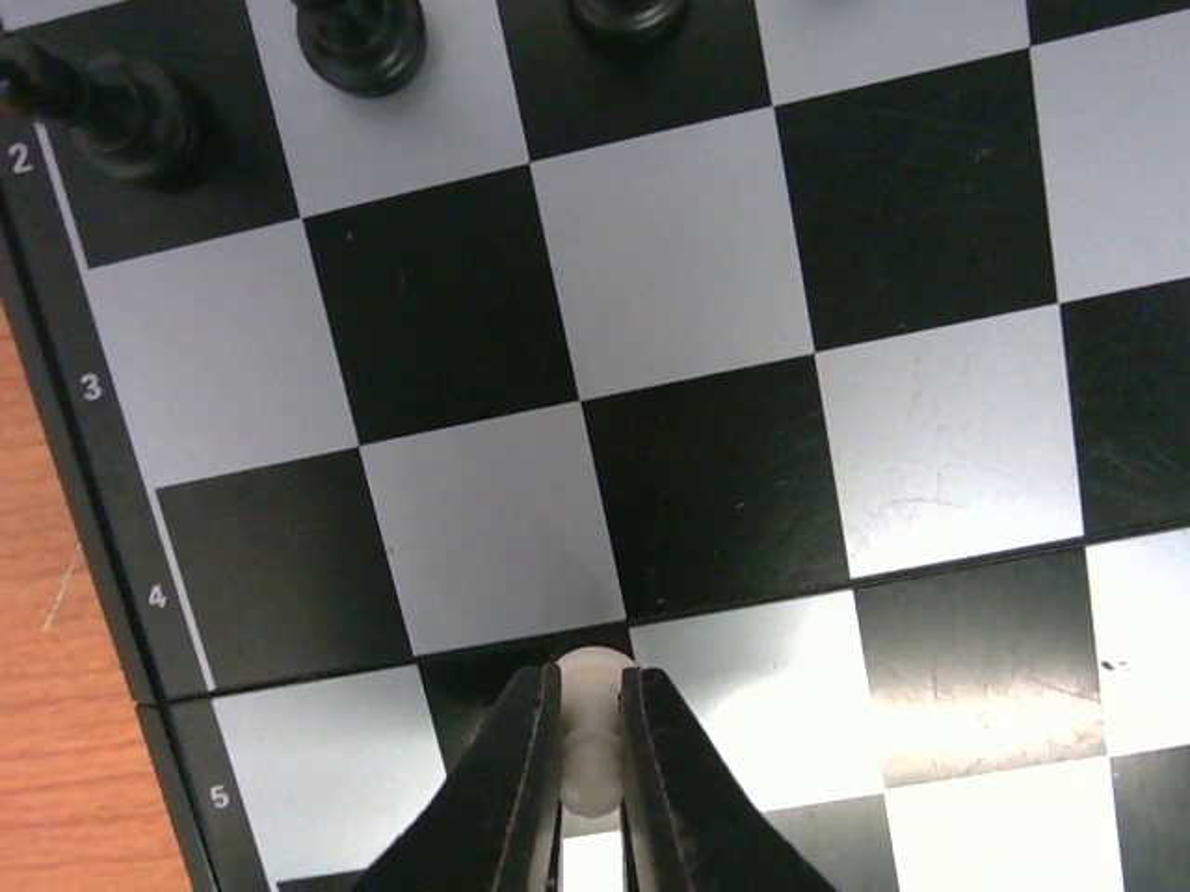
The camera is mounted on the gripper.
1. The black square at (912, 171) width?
3.1 cm
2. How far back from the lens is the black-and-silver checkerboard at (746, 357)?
9.6 cm
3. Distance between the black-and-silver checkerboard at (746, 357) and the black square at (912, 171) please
3.1 cm
